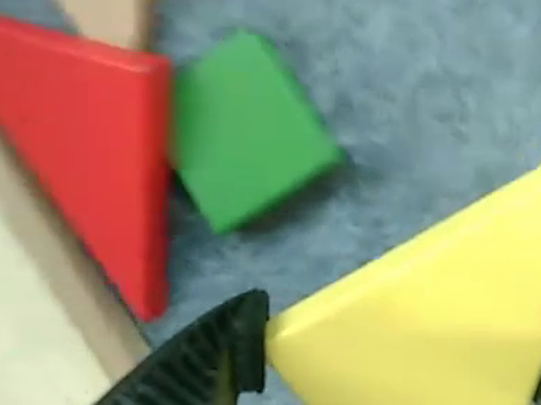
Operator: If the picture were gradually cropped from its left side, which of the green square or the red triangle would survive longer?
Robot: the green square
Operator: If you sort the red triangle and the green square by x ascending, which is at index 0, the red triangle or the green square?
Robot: the red triangle
